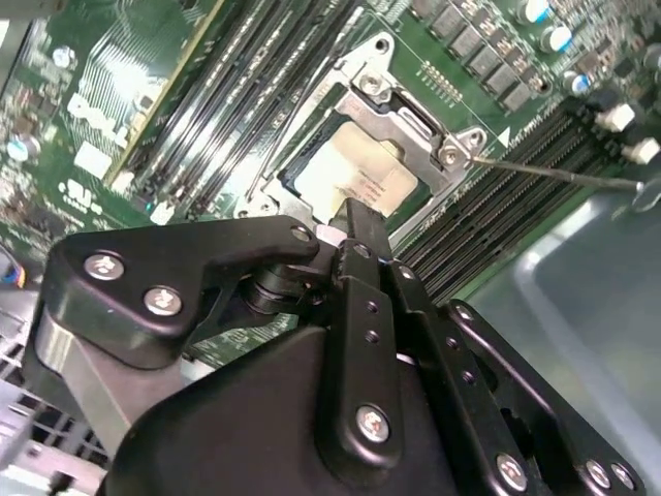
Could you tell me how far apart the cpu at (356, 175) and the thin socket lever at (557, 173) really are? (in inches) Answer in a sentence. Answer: The estimated distance from the thin socket lever at (557, 173) to the cpu at (356, 175) is 3.0 inches.
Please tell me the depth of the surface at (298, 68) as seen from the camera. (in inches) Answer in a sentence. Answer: Seen from the camera, the surface at (298, 68) lies at a depth of 6.4 inches.
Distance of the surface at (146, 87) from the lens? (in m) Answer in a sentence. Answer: The surface at (146, 87) appears at a camera distance of 0.167 meters.
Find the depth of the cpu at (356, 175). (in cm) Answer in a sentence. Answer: The range from the camera to the cpu at (356, 175) is 17.8 centimeters.
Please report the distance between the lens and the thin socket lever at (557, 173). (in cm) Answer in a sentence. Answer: The thin socket lever at (557, 173) has a depth from the camera of 13.7 centimeters.
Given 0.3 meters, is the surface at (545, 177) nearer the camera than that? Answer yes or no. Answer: Yes.
